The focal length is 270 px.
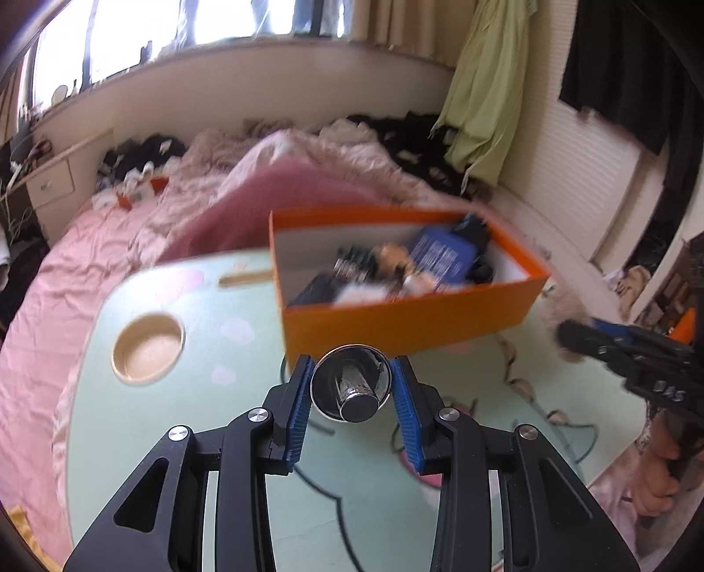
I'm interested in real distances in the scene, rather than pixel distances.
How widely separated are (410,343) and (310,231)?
0.449 feet

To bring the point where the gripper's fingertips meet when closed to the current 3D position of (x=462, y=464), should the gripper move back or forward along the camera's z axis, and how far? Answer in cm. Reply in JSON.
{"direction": "back", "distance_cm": 7.9}

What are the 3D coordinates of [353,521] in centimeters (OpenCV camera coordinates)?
(0.2, 13.2, 11.5)

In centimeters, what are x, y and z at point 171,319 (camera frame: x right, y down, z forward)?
(-16.5, 2.4, 20.9)

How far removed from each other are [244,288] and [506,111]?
1053 millimetres

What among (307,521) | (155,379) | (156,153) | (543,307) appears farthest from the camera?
(156,153)

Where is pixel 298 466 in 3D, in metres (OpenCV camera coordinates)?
(-0.032, 0.106, 0.139)

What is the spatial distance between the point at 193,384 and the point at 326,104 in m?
1.341

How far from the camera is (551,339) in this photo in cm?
23.7

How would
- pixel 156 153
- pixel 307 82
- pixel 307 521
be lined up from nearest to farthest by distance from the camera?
pixel 307 521
pixel 156 153
pixel 307 82

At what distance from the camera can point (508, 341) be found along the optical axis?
0.762 feet

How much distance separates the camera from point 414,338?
0.192 m

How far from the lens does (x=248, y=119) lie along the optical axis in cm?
101.2

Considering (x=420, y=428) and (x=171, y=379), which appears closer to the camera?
(x=420, y=428)

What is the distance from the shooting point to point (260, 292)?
0.249 metres

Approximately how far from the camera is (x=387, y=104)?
1127 mm

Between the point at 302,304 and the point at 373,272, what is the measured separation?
0.269 ft

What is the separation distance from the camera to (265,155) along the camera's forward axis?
21.55 inches

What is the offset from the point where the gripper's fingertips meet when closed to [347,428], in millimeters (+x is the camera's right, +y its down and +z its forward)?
(-2, 54, 32)

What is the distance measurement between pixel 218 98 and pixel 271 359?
133.6 centimetres

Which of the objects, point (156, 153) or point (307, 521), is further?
point (156, 153)

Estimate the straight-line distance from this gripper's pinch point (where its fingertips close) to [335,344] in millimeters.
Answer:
41

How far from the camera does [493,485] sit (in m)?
0.136

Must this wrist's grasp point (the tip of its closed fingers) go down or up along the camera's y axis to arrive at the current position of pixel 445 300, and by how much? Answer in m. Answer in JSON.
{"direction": "up", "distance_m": 0.030}

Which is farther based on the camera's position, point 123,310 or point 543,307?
point 543,307

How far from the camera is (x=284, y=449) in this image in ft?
0.210

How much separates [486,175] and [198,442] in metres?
1.118
